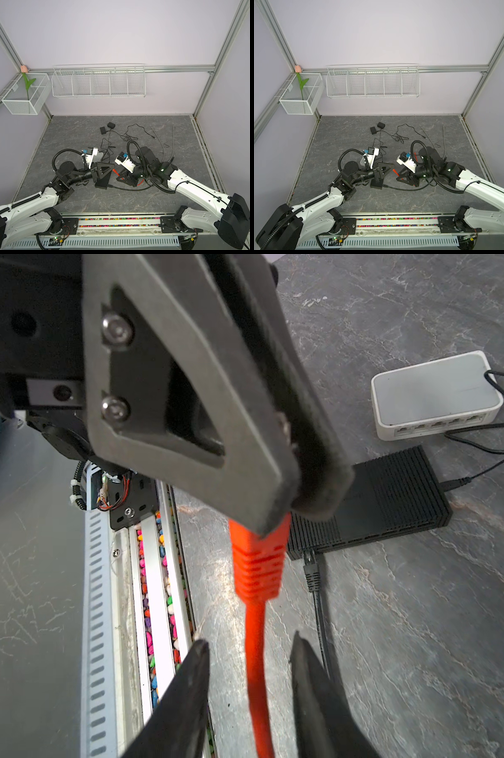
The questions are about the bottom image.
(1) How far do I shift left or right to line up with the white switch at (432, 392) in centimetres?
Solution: right: 18.5cm
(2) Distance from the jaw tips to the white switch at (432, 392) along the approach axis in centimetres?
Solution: ~23.2cm
